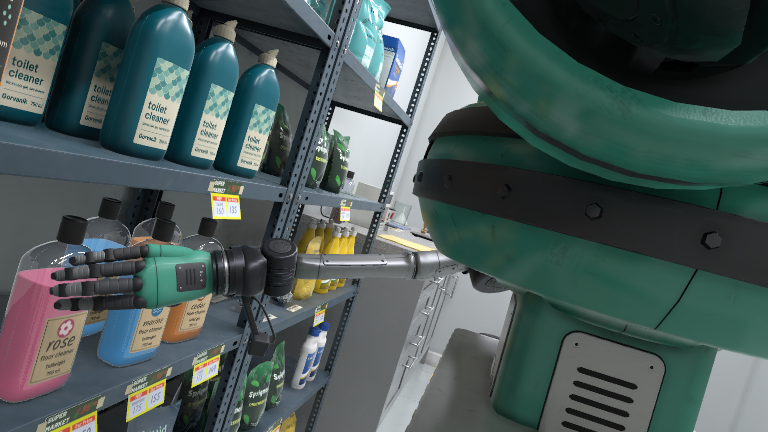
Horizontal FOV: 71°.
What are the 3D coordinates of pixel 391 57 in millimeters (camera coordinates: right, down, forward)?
(23, -489, 1672)

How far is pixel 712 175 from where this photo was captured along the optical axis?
153 millimetres

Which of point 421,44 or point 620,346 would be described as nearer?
point 620,346

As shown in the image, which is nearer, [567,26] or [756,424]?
[567,26]

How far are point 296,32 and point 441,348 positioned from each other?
3090mm

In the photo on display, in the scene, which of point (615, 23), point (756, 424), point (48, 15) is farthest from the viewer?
point (756, 424)

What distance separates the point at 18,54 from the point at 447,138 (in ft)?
1.969

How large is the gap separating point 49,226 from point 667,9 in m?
1.152

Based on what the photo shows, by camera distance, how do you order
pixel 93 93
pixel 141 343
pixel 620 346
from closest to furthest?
pixel 620 346, pixel 93 93, pixel 141 343

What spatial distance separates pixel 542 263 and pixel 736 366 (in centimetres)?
400.7

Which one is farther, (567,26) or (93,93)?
(93,93)

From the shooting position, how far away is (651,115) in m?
0.141

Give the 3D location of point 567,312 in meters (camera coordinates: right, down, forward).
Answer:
(0.103, 0.054, 0.303)

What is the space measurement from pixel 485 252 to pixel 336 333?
74.72 inches

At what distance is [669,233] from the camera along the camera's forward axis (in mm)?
209

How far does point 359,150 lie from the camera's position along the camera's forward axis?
9.148ft

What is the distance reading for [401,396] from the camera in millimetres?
3128

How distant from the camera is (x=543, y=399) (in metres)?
0.310

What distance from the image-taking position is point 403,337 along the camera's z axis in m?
2.192

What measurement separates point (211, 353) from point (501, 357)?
82.2 centimetres

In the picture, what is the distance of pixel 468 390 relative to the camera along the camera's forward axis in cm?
34.8

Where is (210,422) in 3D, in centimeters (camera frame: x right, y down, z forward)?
(-38.5, 45.8, 120.3)

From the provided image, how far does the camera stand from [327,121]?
212.7cm
